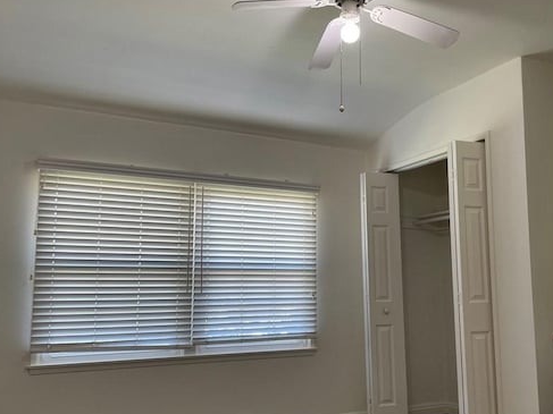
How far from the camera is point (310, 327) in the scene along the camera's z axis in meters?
4.45

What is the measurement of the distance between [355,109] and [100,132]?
1993 millimetres

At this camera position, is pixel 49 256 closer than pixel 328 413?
Yes

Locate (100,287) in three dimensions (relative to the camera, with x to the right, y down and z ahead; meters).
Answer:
(-1.27, 0.59, 3.78)

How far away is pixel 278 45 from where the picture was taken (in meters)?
3.17

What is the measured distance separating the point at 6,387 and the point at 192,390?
127cm

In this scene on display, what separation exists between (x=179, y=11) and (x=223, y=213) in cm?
183

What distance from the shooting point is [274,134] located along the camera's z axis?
454 centimetres

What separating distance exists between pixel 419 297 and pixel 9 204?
3537mm

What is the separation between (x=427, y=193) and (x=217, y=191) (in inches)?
84.2

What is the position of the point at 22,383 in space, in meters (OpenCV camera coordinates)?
(-1.71, 1.19, 3.51)

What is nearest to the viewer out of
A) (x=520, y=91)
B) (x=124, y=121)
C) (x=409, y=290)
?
(x=520, y=91)

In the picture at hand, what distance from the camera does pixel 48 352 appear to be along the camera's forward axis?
3553 mm

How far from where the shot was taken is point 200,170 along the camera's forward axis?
4.25 meters

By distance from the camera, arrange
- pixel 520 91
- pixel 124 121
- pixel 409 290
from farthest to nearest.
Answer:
pixel 409 290
pixel 124 121
pixel 520 91

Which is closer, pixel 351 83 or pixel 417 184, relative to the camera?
pixel 351 83

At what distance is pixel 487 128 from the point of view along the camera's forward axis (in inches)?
142

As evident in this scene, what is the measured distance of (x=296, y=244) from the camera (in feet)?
14.8

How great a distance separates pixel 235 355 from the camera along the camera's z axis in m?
4.09

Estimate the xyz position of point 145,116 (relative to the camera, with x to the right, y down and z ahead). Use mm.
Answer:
(-1010, -703, 4071)

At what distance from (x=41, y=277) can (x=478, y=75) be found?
3391 mm

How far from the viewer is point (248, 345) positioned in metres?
4.22
